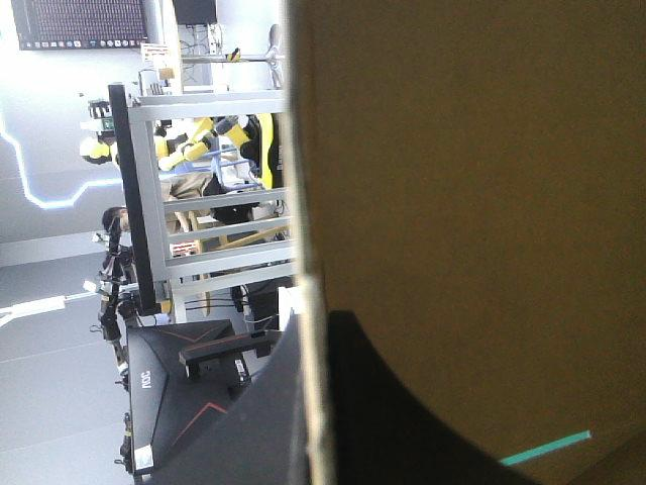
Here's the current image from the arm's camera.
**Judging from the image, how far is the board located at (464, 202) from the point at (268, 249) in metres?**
About 1.65 meters.

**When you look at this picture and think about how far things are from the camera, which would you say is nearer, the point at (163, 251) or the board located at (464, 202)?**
The board located at (464, 202).

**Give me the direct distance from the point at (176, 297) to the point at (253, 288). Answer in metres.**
About 0.37 meters.

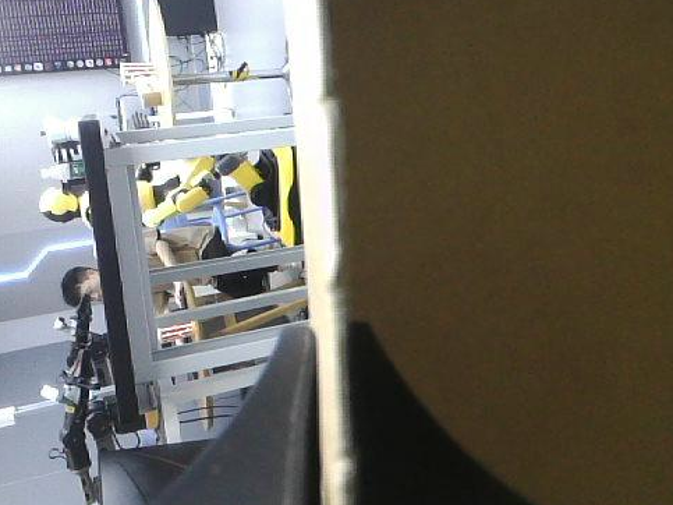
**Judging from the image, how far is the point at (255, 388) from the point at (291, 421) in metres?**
About 0.01 meters.

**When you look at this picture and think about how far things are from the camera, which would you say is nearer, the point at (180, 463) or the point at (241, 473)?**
The point at (241, 473).

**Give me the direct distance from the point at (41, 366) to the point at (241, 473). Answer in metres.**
About 4.84 meters.

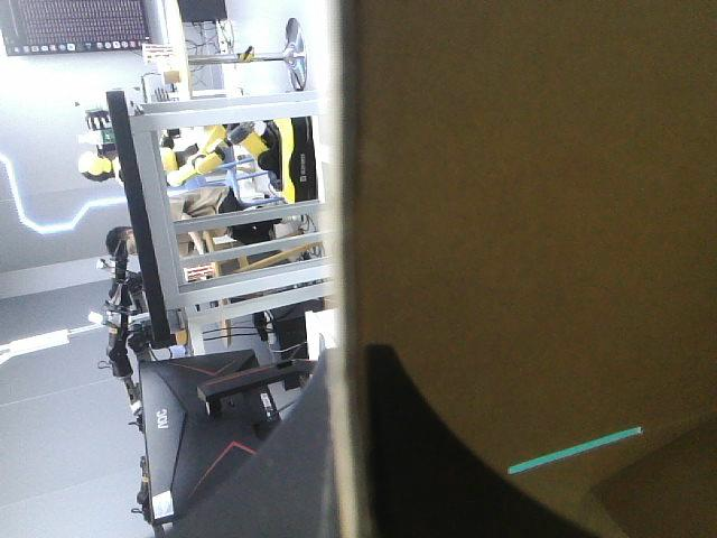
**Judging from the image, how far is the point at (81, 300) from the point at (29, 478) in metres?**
About 1.59 meters.

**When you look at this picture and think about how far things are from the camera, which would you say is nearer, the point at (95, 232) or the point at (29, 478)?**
The point at (29, 478).

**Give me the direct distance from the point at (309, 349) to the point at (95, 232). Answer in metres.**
About 3.56 meters.

